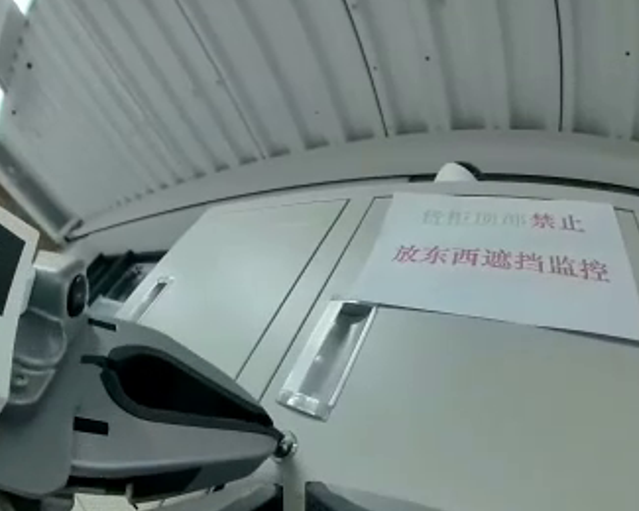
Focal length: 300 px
Report the depth difference of point (x=256, y=61) with respect to point (x=195, y=358). A rough figure will do.

approximately 126 centimeters

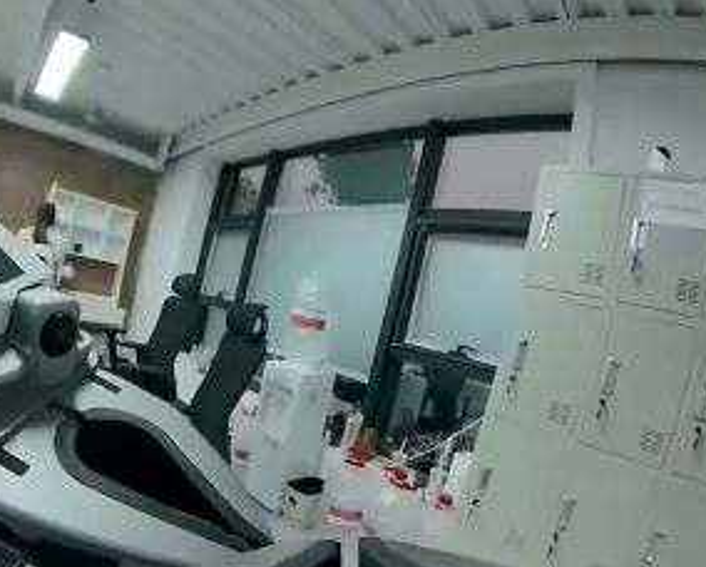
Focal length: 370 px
Report the depth difference of point (x=155, y=272) with respect to point (x=284, y=145). A rough figure will do.

approximately 92 centimeters

